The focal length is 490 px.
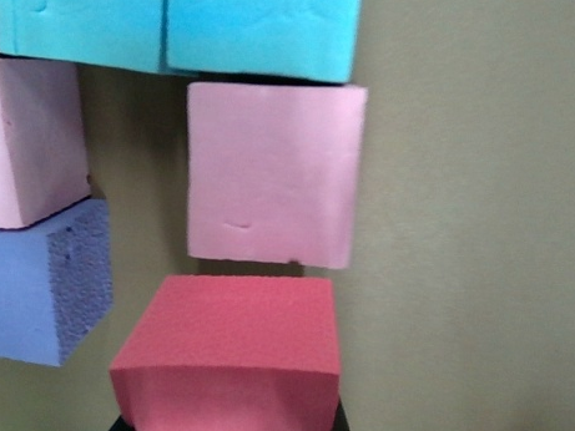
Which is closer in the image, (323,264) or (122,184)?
(323,264)

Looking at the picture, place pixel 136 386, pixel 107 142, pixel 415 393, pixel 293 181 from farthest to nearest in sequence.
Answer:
pixel 415 393
pixel 107 142
pixel 293 181
pixel 136 386

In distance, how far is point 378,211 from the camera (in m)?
0.229

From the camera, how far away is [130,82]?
22.2 cm

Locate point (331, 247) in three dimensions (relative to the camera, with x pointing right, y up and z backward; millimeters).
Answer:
(15, -12, -174)

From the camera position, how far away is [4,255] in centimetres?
18.7

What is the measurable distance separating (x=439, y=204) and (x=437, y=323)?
61 millimetres

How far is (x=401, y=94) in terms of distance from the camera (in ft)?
0.703

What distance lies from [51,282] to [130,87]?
0.310 feet

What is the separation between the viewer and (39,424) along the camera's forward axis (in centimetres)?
27.9

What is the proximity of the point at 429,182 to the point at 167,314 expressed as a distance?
137mm

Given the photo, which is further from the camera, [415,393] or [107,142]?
[415,393]

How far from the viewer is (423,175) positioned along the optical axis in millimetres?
223

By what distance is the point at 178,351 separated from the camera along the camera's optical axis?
121 millimetres

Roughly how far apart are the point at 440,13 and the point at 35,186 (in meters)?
0.179

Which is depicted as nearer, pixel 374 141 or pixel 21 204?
pixel 21 204

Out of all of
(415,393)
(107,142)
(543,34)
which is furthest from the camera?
(415,393)

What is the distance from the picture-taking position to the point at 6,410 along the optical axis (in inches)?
10.95

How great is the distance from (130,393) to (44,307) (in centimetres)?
9.5

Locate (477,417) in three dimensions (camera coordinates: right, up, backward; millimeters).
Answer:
(100, -107, -252)

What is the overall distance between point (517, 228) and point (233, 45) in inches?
5.99

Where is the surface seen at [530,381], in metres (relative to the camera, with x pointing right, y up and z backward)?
(0.124, -0.085, -0.244)

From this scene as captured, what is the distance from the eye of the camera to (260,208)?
0.565 feet
